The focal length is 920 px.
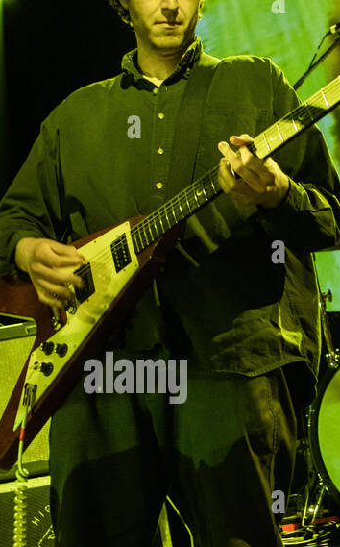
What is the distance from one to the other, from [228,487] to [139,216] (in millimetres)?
622

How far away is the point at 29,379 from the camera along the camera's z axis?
2.02m

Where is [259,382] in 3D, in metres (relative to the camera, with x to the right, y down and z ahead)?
(0.19, 0.22, 1.89)

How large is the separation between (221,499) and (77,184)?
0.84 metres

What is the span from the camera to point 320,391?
201 inches

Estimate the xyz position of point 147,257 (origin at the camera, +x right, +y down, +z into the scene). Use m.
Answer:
(-0.05, -0.03, 1.94)

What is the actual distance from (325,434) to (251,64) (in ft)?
10.5

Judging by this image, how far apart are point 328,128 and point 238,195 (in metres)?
3.91

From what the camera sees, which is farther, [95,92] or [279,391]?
[95,92]

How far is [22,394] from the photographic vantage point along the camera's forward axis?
79.7 inches

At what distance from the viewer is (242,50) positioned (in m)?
6.04

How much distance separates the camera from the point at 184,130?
217 cm

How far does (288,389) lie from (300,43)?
420 centimetres

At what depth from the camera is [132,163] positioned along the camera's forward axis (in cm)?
218

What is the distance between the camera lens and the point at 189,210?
77.0 inches

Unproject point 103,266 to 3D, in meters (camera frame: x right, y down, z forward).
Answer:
(-0.15, -0.01, 2.01)

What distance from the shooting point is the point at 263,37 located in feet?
19.5

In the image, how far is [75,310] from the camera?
2.02m

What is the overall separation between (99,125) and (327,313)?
293cm

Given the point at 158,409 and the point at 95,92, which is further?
the point at 95,92
